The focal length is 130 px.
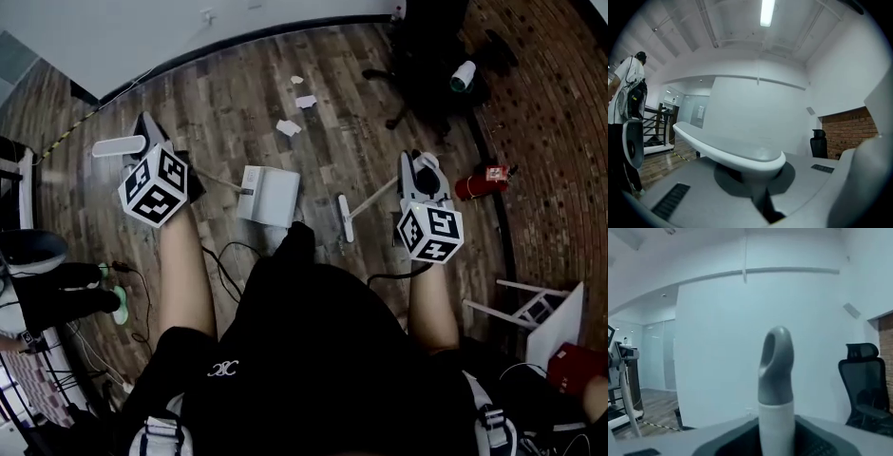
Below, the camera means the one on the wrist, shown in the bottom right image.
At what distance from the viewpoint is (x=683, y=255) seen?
177.6cm

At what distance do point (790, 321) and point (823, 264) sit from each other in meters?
0.91

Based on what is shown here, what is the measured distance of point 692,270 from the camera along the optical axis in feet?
5.55

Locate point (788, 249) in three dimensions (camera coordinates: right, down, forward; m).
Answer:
(0.440, -1.243, 1.434)

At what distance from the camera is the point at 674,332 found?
3927 mm

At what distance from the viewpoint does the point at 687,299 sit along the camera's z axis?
1.70m

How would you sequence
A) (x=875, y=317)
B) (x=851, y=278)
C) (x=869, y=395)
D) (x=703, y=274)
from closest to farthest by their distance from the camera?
(x=869, y=395)
(x=875, y=317)
(x=851, y=278)
(x=703, y=274)

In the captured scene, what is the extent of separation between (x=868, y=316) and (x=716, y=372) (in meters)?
1.89

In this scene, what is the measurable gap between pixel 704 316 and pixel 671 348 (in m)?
3.03

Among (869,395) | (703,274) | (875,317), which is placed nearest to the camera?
(869,395)

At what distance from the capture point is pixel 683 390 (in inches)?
62.67

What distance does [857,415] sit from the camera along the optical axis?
599mm

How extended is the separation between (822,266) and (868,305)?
0.76 metres

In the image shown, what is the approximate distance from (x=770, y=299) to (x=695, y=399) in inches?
61.10

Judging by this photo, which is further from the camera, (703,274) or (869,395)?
(703,274)

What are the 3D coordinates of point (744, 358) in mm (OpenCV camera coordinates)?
(-74, 185, 1453)

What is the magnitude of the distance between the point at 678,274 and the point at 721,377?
160.4cm

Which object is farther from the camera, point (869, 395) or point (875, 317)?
point (875, 317)

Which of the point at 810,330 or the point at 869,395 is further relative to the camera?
the point at 810,330

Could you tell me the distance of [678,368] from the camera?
1633 mm

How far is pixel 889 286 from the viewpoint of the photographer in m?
0.66

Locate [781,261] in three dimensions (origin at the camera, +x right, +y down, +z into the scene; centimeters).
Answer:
(35.1, -103.3, 143.2)

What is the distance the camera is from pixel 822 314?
1.31 meters
